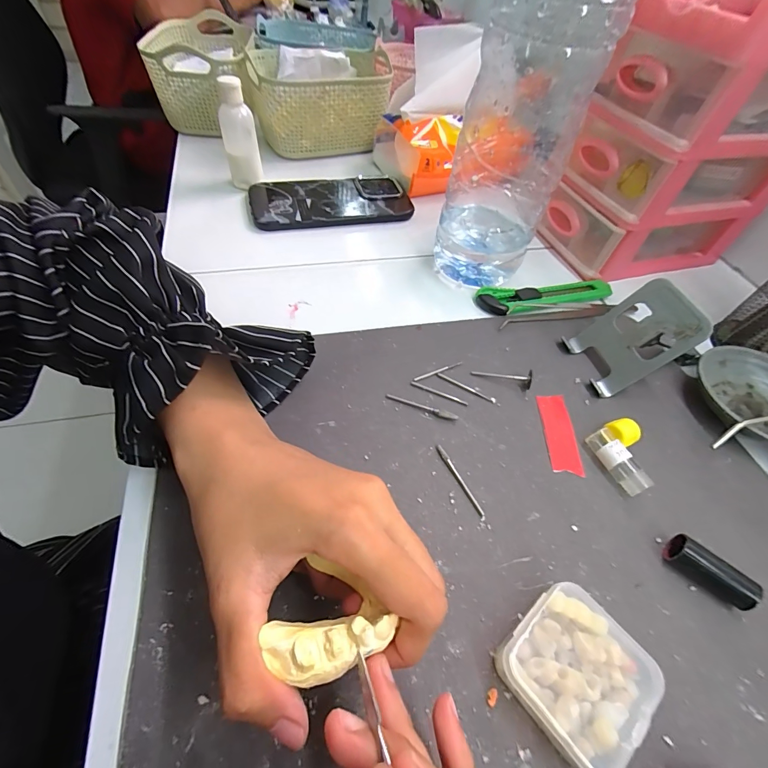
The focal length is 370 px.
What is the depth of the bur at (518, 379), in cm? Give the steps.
Opposite edges: (470, 374), (533, 373)
True size across the line of sight ≈ 4.7 cm
Size in pixels = sqrt((533 - 470)^2 + (374 - 373)^2) = 63 px
Depth = focal length * true size / size in pixels = 370 * 4.7 / 63 = 27.6 cm
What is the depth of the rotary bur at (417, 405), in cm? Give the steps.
Opposite edges: (385, 396), (457, 419)
True size across the line of sight ≈ 5.3 cm
Size in pixels = sqrt((457 - 385)^2 + (419 - 396)^2) = 76 px
Depth = focal length * true size / size in pixels = 370 * 5.3 / 76 = 25.8 cm
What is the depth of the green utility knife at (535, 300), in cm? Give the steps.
Opposite edges: (475, 302), (612, 293)
True size across the line of sight ≈ 12.7 cm
Size in pixels = sqrt((612 - 475)^2 + (302 - 293)^2) = 137 px
Depth = focal length * true size / size in pixels = 370 * 12.7 / 137 = 34.3 cm
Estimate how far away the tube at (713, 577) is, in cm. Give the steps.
Opposite edges: (667, 541), (759, 603)
True size across the line of sight ≈ 6.0 cm
Size in pixels = sqrt((759 - 667)^2 + (603 - 541)^2) = 111 px
Depth = focal length * true size / size in pixels = 370 * 6.0 / 111 = 20.0 cm
